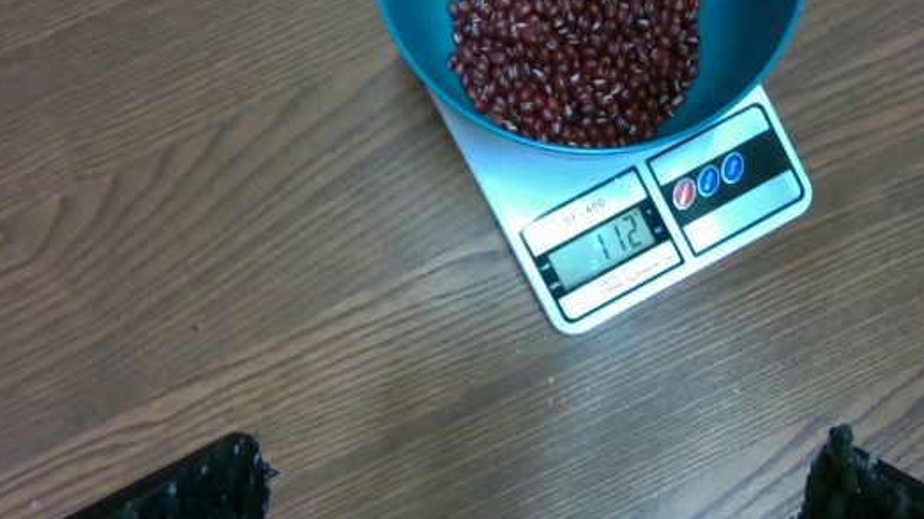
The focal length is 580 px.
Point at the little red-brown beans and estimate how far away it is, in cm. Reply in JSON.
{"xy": [571, 43], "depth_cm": 26.2}
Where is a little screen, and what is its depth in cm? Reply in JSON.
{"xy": [601, 240], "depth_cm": 29.1}
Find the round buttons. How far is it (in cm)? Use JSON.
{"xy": [707, 180], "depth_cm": 29.3}
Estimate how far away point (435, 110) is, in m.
0.315
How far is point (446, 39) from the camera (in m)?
0.269
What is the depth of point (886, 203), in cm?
31.2
